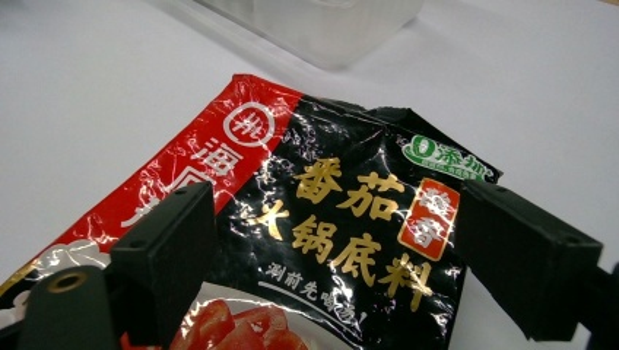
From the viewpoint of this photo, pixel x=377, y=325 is 10.6 centimeters away.
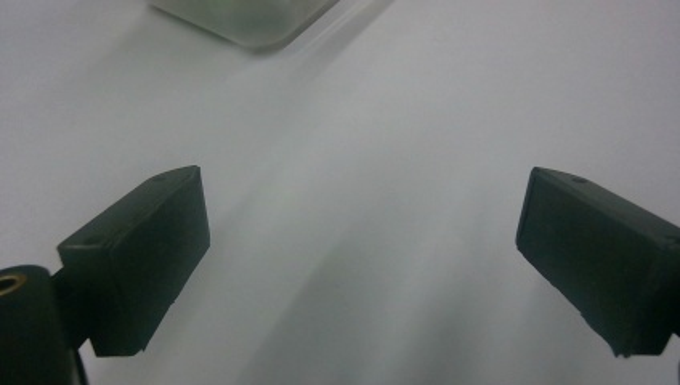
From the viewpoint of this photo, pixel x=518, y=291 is 12.1 centimeters away.
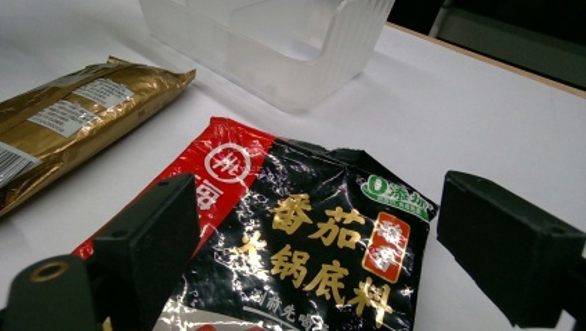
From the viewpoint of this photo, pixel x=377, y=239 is 14.2 centimeters away.
